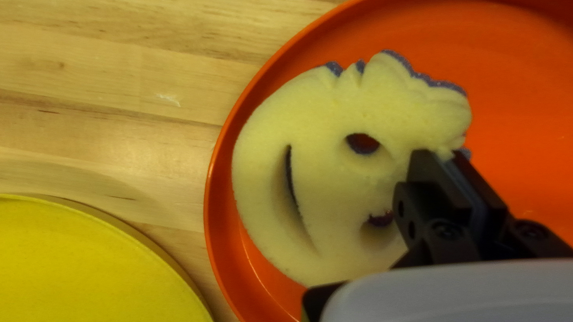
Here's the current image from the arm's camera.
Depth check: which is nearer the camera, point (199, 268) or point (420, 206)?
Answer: Point (420, 206)
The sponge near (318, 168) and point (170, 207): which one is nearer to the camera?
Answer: The sponge near (318, 168)
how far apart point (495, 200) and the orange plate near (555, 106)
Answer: 0.131 m
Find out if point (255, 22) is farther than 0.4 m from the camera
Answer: No
